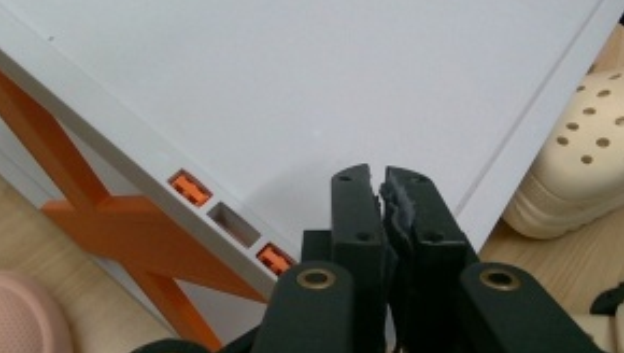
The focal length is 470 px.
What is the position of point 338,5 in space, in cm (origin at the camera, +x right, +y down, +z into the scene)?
(0.9, -5.5, 15.3)

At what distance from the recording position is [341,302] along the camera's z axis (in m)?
0.065

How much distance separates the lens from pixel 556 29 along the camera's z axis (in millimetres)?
170

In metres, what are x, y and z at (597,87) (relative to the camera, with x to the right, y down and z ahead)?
(0.198, -0.062, 0.318)

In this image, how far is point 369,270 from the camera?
0.076 metres

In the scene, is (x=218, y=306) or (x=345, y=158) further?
(x=218, y=306)

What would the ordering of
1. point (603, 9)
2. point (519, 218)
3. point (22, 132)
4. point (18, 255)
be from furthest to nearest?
point (519, 218)
point (18, 255)
point (603, 9)
point (22, 132)

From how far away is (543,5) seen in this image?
0.176 meters

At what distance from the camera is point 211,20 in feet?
0.455

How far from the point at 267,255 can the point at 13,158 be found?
23.8 cm

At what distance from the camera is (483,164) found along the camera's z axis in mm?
131

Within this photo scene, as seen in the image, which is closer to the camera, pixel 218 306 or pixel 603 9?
pixel 603 9

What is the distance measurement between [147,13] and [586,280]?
1.064 feet

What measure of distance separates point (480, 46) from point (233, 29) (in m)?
0.082

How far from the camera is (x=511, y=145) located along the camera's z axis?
0.134 metres

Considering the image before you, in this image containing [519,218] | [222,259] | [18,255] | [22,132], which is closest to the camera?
[222,259]

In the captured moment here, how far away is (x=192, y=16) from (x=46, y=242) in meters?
0.189

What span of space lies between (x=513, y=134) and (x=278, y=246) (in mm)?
80

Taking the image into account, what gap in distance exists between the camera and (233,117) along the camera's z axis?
12.3 centimetres

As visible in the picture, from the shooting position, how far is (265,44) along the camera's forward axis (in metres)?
0.138

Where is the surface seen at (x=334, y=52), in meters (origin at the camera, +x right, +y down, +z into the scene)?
(0.007, -0.037, 0.142)

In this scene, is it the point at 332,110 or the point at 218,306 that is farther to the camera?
the point at 218,306

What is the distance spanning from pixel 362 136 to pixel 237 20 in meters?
0.052
